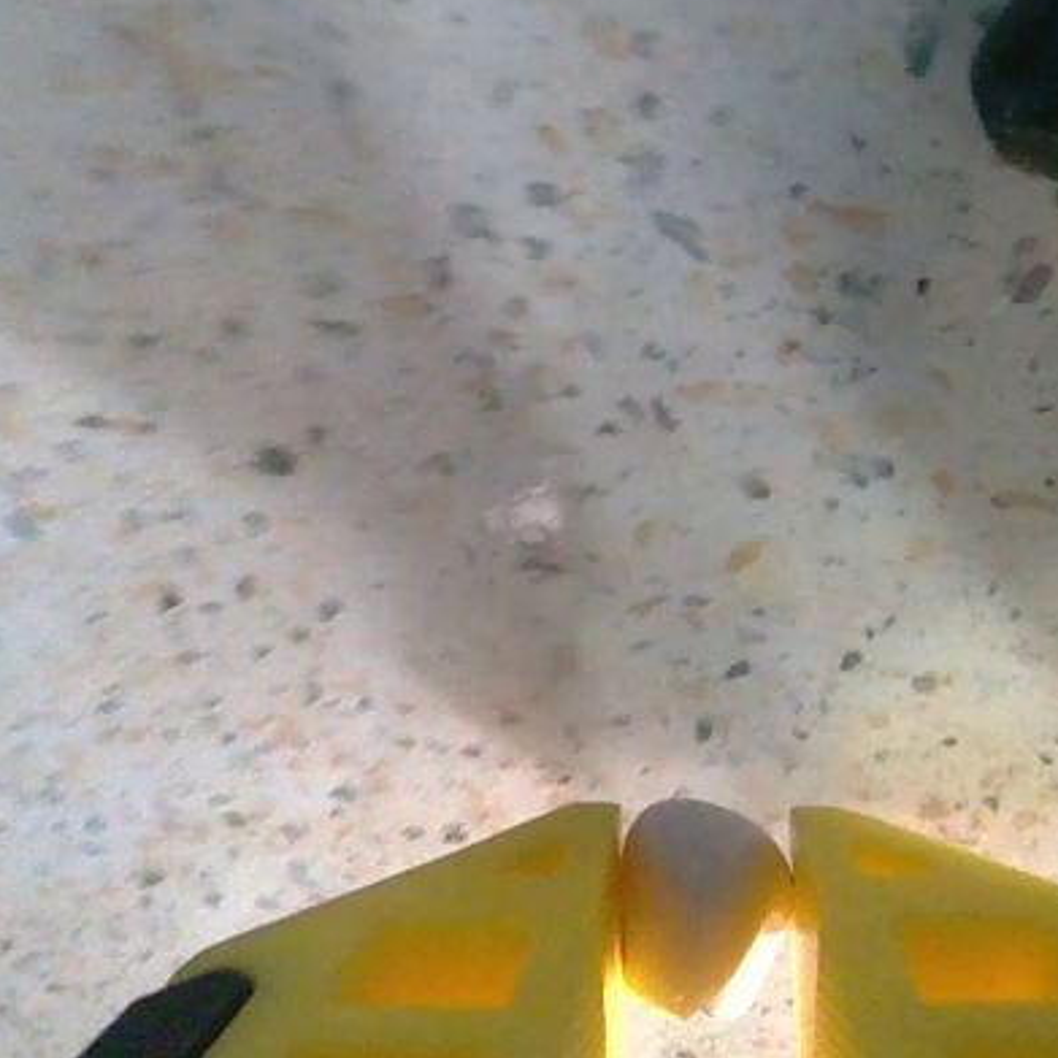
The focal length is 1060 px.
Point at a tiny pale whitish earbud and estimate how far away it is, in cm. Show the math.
Position in the image: (702, 894)
Opposite edges: (706, 802), (706, 1010)
Size in pixels = 1010 - 802 = 208 px
Physical size ≈ 1.6 cm
Distance from the camera = focal length × physical size / size in pixels = 1060 × 1.6 / 208 = 8.2 cm
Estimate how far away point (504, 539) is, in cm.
9.0
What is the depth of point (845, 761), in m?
0.096
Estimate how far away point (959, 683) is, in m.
0.089
